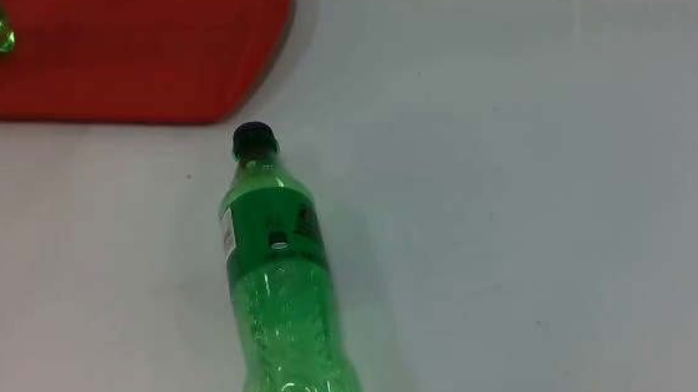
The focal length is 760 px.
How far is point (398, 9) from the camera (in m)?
0.683
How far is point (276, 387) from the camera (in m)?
0.363
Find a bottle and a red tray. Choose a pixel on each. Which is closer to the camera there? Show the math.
Bottle: pixel (300, 370), depth ≈ 36.9 cm
Red tray: pixel (157, 31), depth ≈ 67.5 cm
Compare the depths: 36.9 < 67.5
Closer: bottle
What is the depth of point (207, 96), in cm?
61.3
